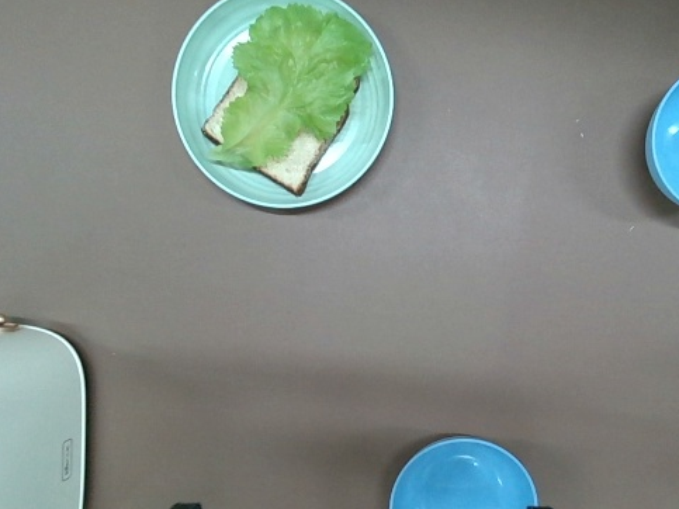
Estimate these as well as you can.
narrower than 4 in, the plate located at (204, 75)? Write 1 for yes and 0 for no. 0
